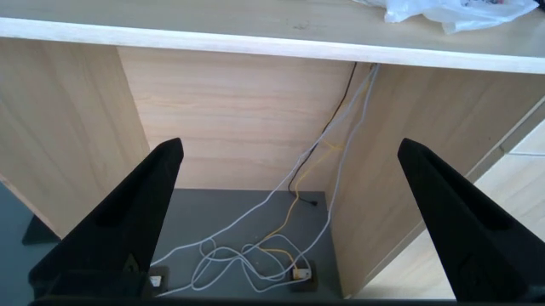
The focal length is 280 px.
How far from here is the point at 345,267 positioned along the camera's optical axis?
1049 mm

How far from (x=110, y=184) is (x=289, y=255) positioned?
0.696 m

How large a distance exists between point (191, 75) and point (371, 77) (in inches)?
21.28

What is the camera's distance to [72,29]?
8.89 inches

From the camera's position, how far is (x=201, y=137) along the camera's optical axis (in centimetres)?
105.8

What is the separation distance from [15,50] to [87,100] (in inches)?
7.76

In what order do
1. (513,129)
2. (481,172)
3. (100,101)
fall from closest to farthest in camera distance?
(513,129) → (481,172) → (100,101)

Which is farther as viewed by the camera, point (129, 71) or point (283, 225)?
point (283, 225)

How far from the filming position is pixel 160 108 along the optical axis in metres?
0.951

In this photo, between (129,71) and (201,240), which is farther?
(201,240)

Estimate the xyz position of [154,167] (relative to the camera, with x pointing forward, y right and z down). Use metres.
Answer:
(0.106, -0.045, 0.003)

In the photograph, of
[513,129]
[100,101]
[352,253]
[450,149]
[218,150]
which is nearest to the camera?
[513,129]

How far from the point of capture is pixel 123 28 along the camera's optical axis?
0.738 feet

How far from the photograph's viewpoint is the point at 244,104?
0.951 meters

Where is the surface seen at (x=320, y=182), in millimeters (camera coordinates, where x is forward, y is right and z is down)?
(1274, 202, 104)

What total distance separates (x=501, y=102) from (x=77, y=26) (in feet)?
1.843

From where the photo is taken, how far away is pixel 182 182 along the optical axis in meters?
1.269

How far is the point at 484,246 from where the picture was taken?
8.1cm

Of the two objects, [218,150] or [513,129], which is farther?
[218,150]

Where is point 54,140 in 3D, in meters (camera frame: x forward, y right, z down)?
(0.561, -0.435, -0.037)

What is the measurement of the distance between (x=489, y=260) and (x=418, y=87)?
0.669 metres

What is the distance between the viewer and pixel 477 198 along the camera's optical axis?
94 mm

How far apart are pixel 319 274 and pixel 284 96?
687mm
